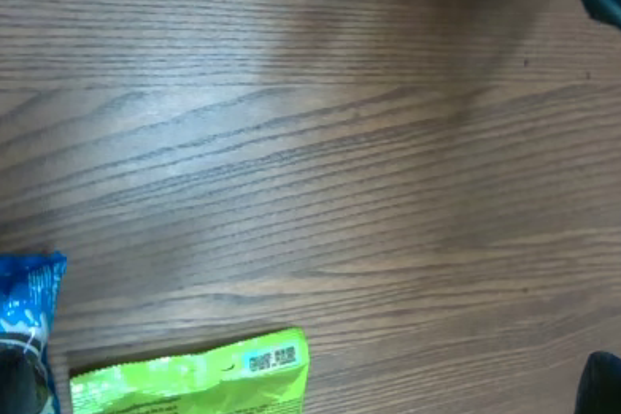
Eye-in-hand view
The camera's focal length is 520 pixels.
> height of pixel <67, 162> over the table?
approximately 0.0 cm
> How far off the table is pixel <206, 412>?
approximately 1.5 cm
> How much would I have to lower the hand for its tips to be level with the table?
approximately 22.6 cm
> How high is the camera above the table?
approximately 31.3 cm
